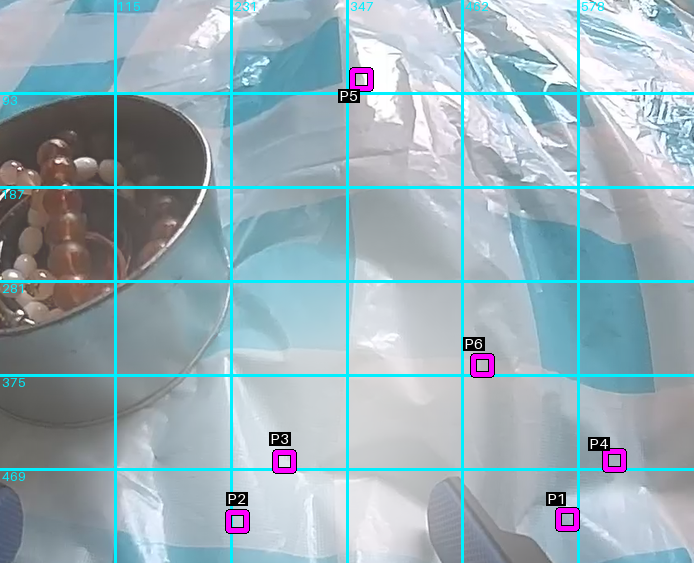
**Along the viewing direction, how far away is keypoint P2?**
0.107 m.

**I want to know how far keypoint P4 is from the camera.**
0.132 m.

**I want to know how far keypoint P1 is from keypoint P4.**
0.029 m.

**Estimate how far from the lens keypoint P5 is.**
0.184 m.

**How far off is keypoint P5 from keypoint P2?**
0.157 m.

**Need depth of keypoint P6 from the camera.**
0.128 m.

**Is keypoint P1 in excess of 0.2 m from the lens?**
Nope.

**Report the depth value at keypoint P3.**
0.120 m.

